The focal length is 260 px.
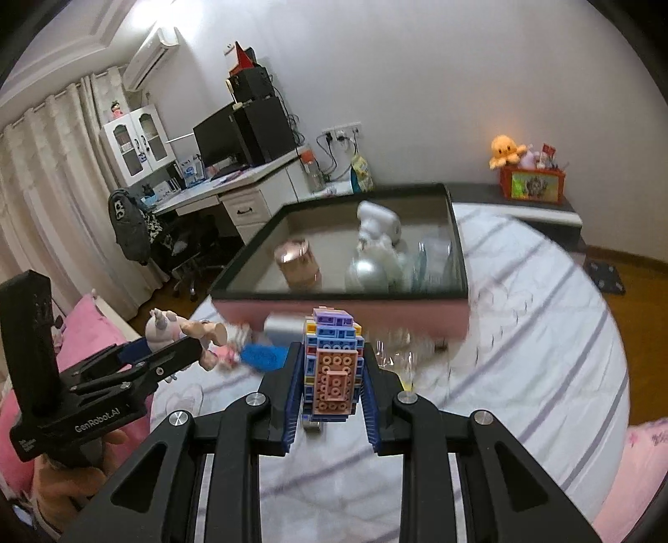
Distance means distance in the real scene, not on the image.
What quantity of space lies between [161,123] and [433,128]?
2351 mm

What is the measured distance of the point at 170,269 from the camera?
1.704 m

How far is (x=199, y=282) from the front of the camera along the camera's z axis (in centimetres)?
198.6

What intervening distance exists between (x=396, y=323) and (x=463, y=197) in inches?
42.68

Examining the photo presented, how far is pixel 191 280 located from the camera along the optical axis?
192.3 cm

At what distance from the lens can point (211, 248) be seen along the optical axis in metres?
1.853

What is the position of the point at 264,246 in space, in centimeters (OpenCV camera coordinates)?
(-9.9, -6.2, 38.6)

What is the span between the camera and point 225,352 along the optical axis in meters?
0.254

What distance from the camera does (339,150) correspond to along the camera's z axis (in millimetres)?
1352

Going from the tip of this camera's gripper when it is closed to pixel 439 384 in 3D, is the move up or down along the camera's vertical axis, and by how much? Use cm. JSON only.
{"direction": "down", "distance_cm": 4.1}

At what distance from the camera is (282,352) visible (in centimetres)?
22.9

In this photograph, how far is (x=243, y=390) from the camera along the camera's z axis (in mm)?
228

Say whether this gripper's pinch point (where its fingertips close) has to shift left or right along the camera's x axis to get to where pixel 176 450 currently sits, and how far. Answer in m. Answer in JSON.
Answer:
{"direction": "left", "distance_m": 0.041}

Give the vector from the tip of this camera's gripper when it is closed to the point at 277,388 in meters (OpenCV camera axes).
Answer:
(-0.018, -0.002, -0.047)

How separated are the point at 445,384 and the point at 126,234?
1.929 meters

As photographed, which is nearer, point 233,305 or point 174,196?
point 233,305

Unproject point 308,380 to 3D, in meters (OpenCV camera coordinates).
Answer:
(-0.008, 0.036, 0.095)

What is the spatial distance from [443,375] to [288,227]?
35.6cm

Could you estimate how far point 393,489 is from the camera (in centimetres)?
12.8

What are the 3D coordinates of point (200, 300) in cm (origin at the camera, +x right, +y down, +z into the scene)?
(-97.5, 10.1, 178.3)

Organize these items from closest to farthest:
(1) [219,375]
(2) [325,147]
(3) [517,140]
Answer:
(1) [219,375]
(3) [517,140]
(2) [325,147]

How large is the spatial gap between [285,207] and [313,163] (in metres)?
1.105

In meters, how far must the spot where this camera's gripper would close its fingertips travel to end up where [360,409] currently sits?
0.086

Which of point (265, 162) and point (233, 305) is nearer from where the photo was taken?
point (233, 305)

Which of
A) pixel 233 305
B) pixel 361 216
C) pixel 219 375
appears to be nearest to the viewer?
pixel 219 375

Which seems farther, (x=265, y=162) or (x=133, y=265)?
(x=133, y=265)

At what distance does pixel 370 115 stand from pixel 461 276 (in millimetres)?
1315
